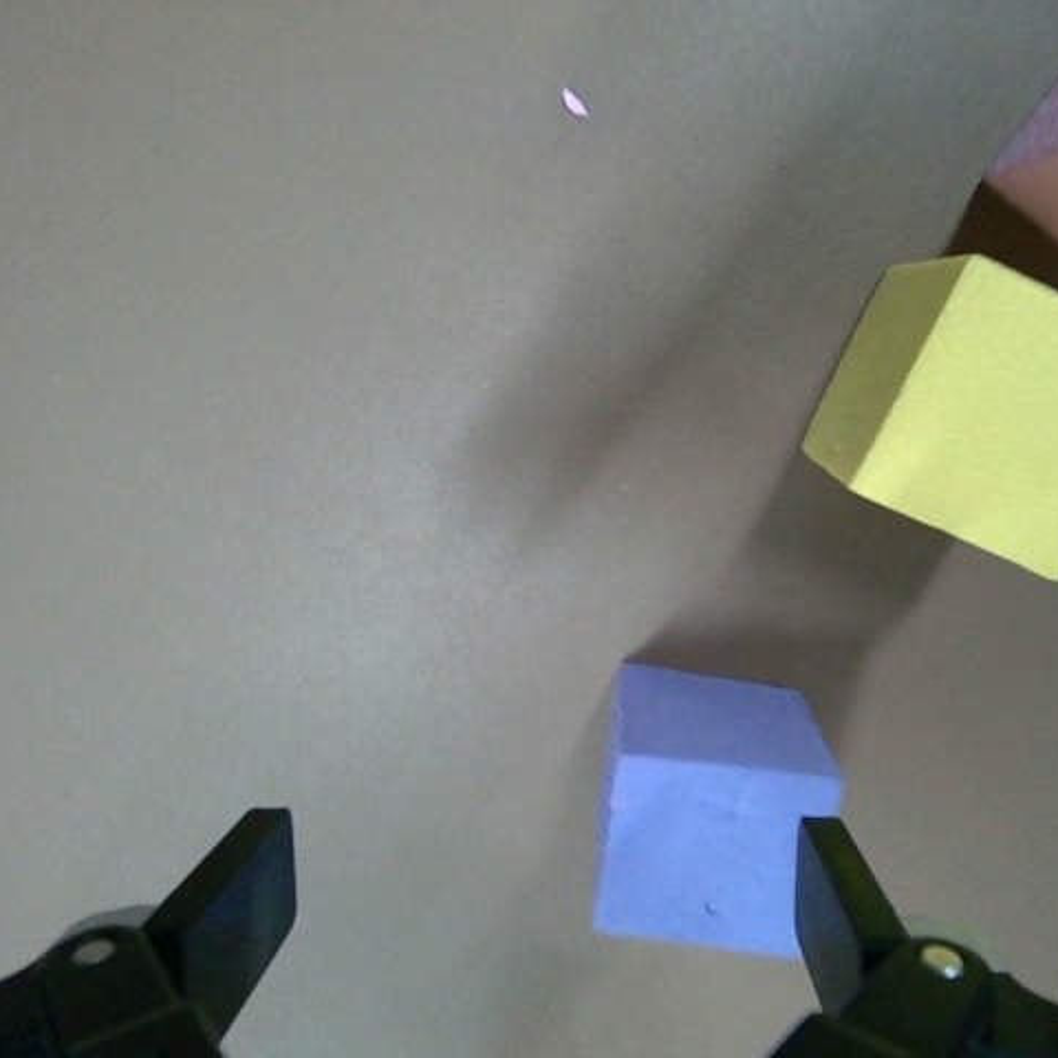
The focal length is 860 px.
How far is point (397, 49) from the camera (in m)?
0.241
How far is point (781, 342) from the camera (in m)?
0.259
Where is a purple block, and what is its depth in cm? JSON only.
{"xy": [717, 761], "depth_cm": 23.4}
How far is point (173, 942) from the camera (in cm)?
11.4
